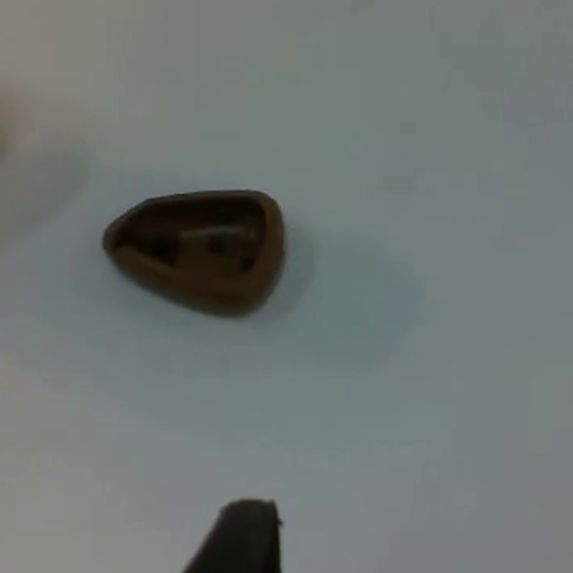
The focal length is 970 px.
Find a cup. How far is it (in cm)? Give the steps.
Location: (197, 252)
Edges: (108, 252), (284, 252)
Size in the image = 284 - 108 = 176 px
True size ≈ 9.1 cm
Depth = focal length * true size / size in the image = 970 * 9.1 / 176 = 50.2 cm
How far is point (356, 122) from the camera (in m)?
0.595
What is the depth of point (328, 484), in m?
0.433
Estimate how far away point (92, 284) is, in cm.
51.1
